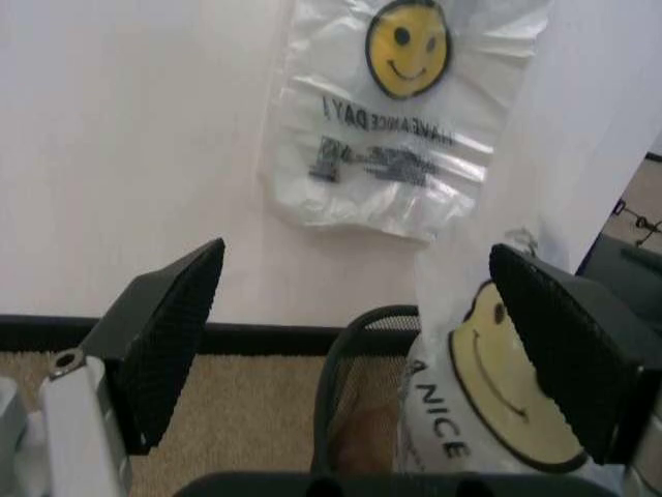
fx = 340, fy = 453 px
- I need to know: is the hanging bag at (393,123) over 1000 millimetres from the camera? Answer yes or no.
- no
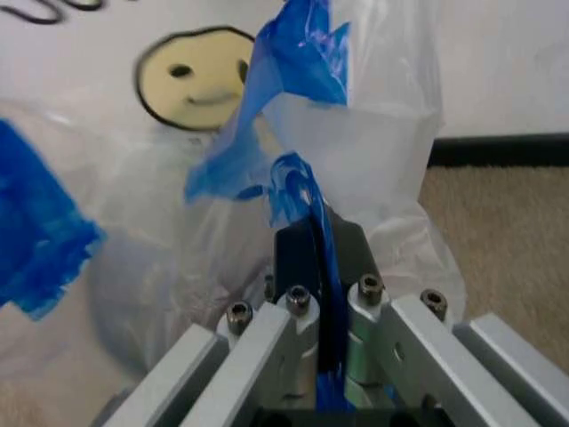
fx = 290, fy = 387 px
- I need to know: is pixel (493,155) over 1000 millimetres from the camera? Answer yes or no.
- no
